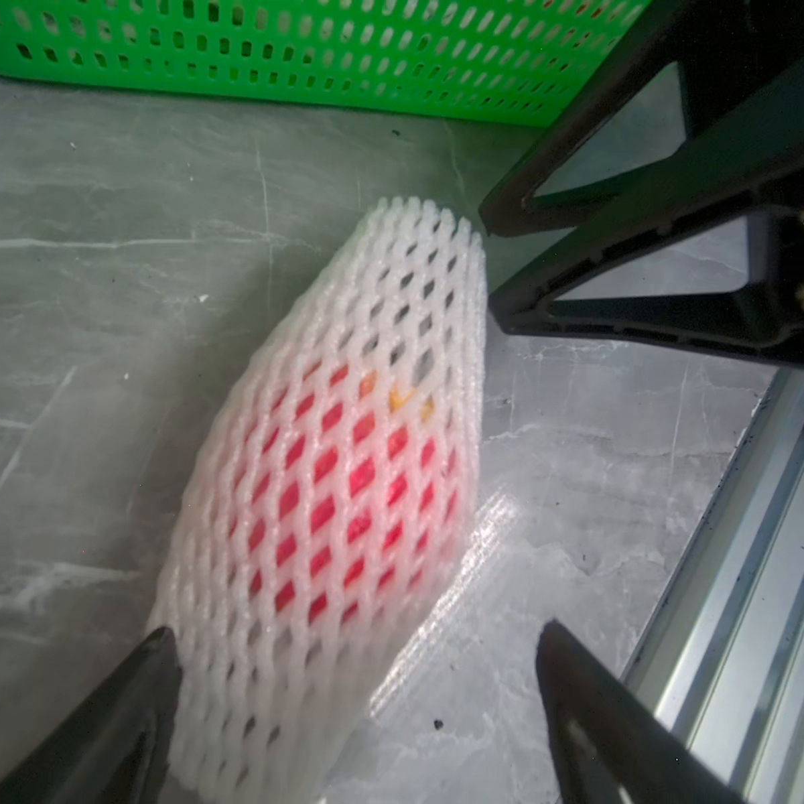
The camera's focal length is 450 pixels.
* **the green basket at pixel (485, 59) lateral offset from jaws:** Right by 5.1 cm.
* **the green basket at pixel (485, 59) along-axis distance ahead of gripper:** 16.3 cm.
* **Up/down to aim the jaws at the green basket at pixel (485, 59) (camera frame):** Up.
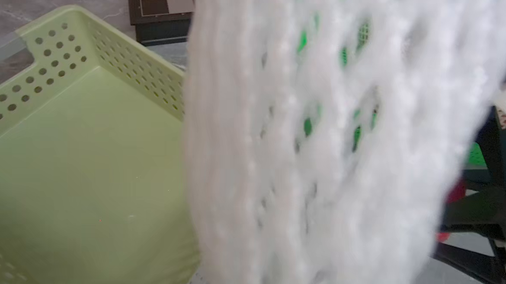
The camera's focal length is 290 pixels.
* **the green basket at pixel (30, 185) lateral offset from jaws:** Left by 25.1 cm.
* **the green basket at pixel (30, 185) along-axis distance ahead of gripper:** 17.1 cm.
